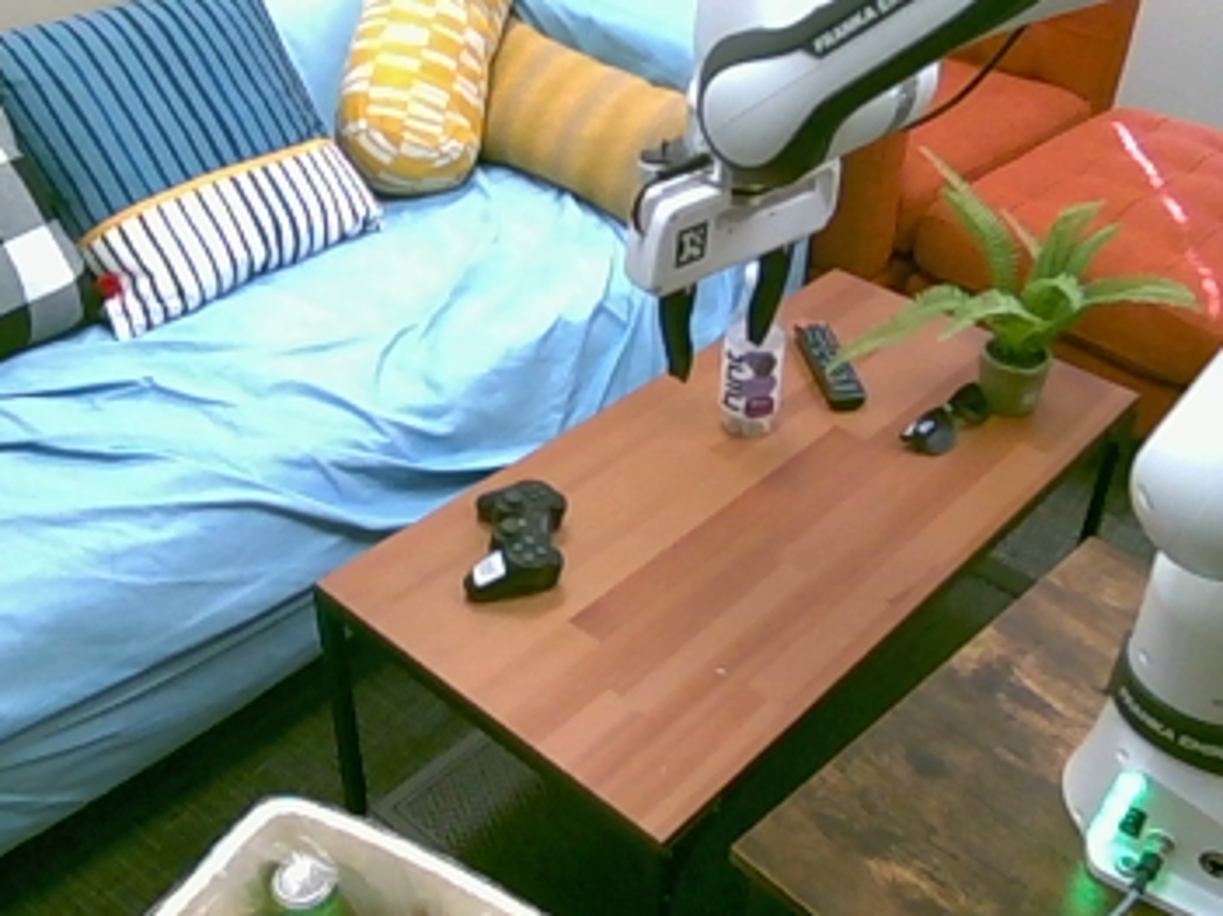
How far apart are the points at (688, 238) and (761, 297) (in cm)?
14.3
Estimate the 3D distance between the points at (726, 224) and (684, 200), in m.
0.06
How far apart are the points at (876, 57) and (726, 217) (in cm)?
25.7
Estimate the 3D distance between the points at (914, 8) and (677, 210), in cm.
26.5
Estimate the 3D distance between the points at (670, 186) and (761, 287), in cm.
16.9
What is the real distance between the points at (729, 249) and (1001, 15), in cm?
33.8
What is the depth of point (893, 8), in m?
0.77
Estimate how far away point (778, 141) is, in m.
0.84
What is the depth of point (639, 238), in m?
1.00
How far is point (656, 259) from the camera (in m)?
1.00
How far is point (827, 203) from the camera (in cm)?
110.3
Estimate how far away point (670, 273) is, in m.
1.02
